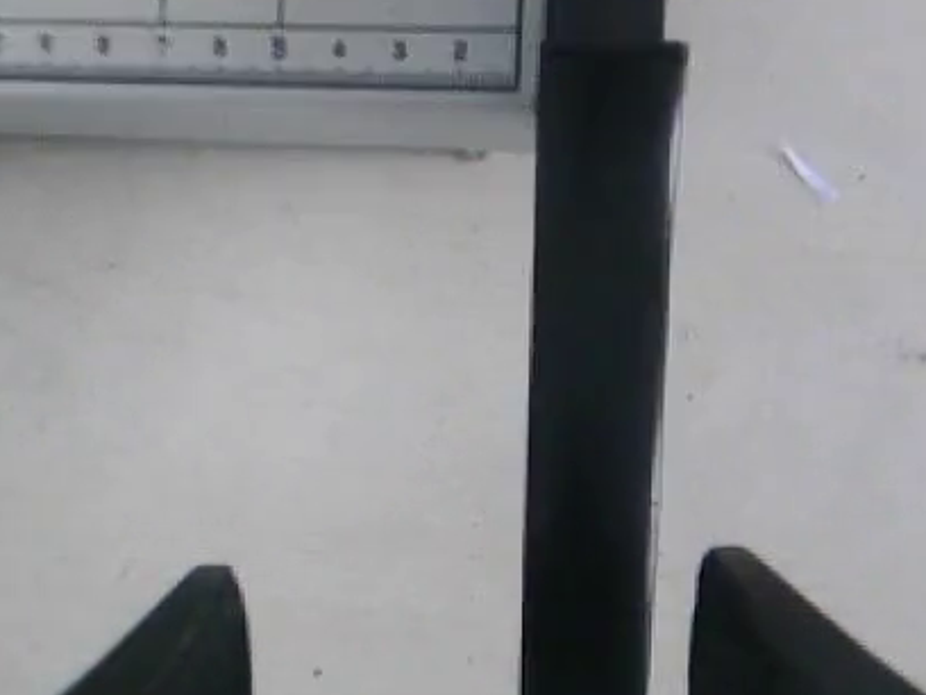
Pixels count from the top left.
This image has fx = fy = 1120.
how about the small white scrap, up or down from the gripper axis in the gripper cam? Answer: up
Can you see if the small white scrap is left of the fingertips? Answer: No
